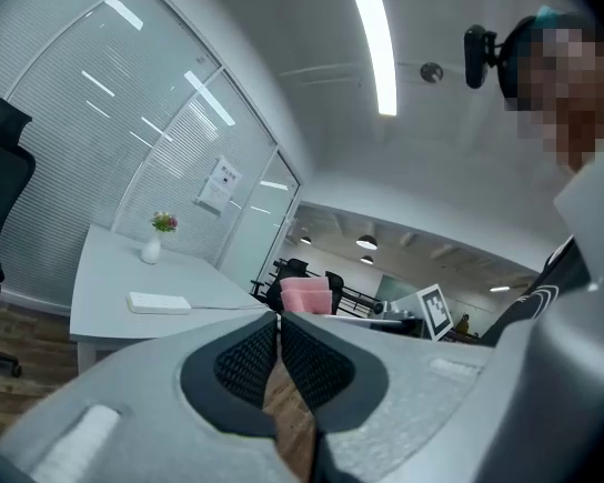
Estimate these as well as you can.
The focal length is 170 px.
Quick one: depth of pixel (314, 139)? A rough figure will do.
Close to 288 centimeters.
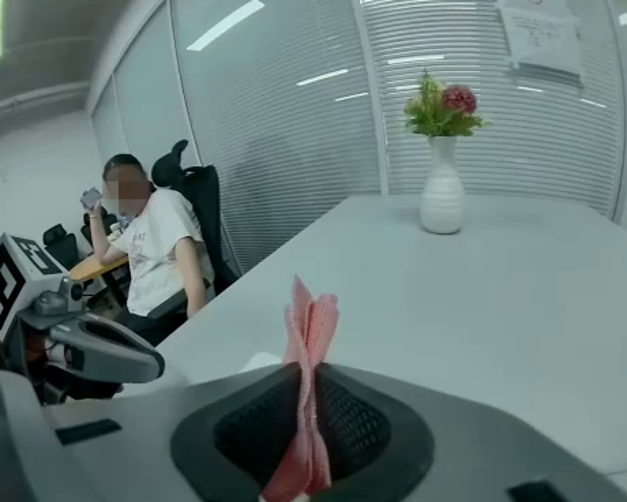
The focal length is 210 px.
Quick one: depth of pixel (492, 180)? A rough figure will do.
Close to 63 centimeters.
